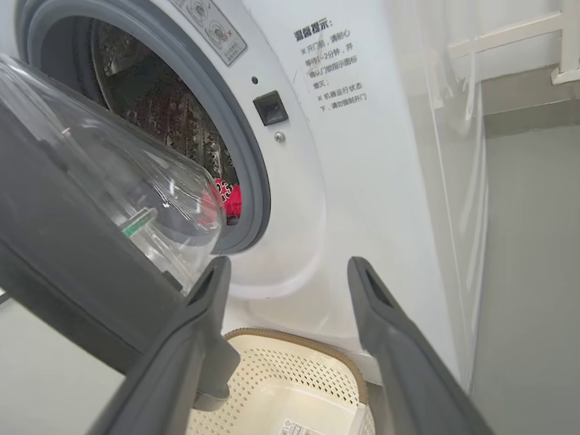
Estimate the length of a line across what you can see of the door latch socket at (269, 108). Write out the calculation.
True size ~ 2.2 cm
Edges: (264, 95), (276, 123)
Apparent size = sqrt((276 - 264)**2 + (123 - 95)**2) = 30 px
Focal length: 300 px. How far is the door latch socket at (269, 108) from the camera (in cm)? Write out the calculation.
Distance from the camera = focal length * true size / apparent size = 300 * 2.2 / 30 = 22.0 cm
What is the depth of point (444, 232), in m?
0.243
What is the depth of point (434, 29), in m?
0.209
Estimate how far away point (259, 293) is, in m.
0.451
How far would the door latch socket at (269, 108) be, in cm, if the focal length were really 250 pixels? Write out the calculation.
Distance from the camera = focal length * true size / apparent size = 250 * 2.2 / 30 = 18.3 cm
